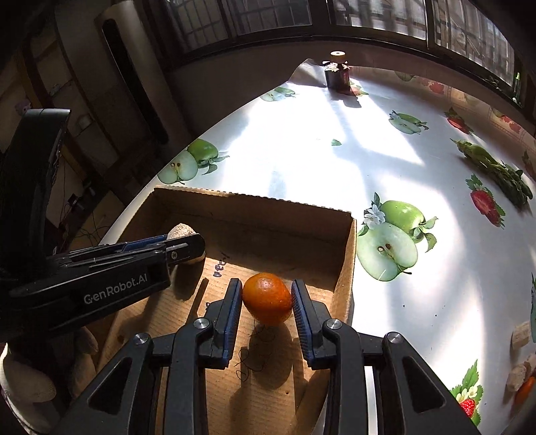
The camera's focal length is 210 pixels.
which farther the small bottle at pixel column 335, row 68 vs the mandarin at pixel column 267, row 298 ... the small bottle
